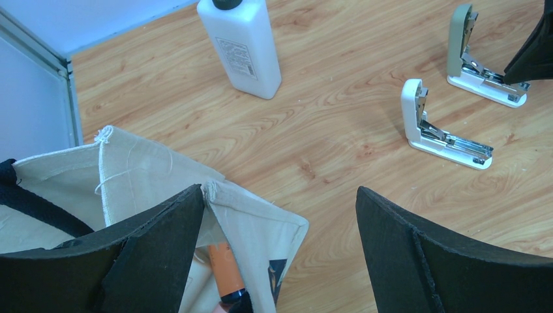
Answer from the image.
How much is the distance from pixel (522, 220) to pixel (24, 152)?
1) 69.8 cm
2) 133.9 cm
1
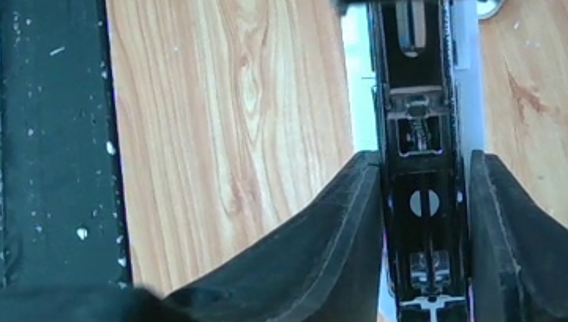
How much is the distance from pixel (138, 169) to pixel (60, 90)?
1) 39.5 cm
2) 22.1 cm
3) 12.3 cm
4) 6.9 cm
4
